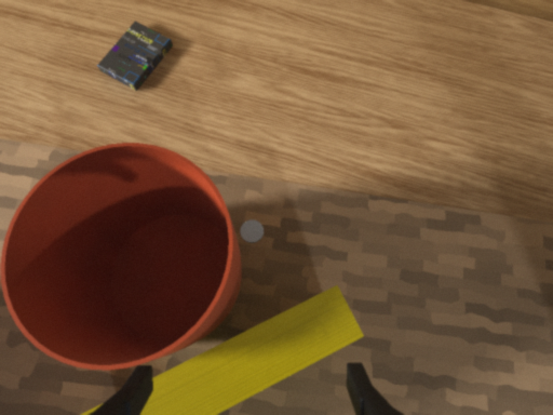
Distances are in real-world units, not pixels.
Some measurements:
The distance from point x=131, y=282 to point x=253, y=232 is 110 mm.
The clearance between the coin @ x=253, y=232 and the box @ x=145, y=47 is 174 mm.
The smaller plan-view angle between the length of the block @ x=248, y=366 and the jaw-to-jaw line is 25°.
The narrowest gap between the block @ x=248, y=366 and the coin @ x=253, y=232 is 65 mm.
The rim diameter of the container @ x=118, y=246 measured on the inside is 116 mm.
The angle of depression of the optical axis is 73°.
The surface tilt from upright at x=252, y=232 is 90°.
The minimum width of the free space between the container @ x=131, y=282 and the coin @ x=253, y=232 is 10 mm.
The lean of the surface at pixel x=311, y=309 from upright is 90°.
